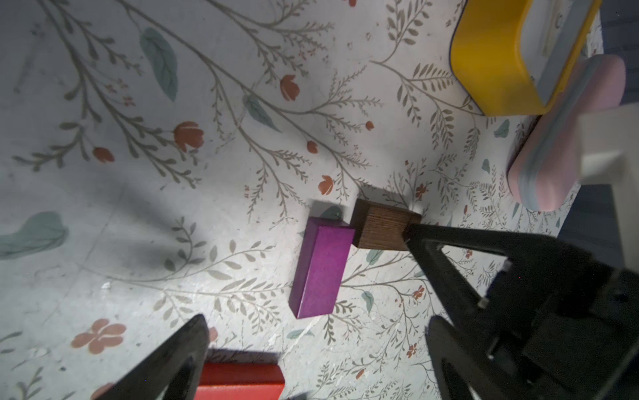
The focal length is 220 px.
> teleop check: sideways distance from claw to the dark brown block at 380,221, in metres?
0.042 metres to the right
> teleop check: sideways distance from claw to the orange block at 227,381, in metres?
0.052 metres to the left
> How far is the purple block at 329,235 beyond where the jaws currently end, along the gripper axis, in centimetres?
4.8 centimetres
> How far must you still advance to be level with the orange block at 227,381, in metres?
0.007 metres
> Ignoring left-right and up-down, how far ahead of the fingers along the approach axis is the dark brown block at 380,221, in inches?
2.7 inches
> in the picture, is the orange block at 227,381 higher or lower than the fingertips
lower
